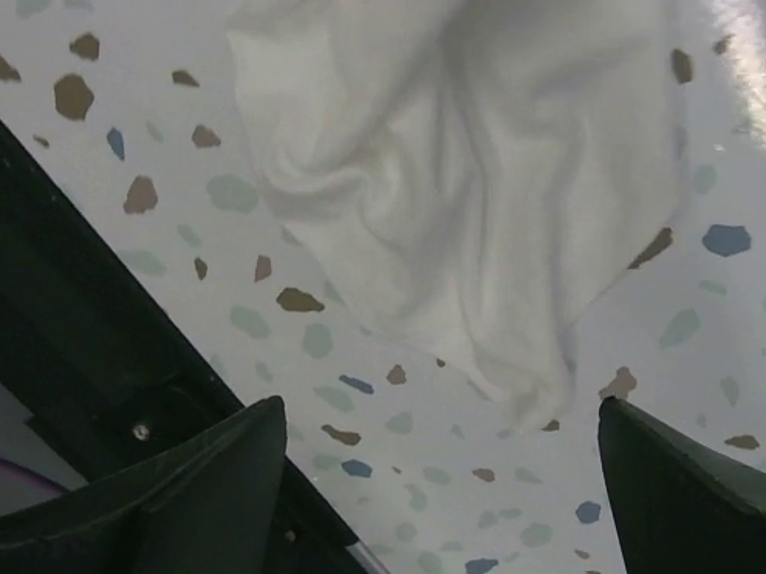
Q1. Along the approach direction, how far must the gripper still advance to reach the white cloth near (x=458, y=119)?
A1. Something like 4.1 inches.

